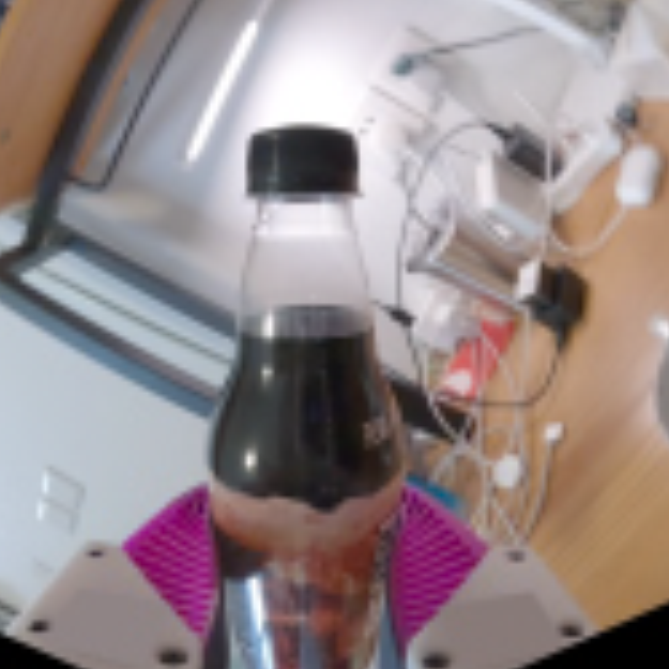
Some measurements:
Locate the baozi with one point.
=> I don't see the baozi anywhere in the frame.
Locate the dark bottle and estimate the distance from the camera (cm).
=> (302,420), 10.0 cm
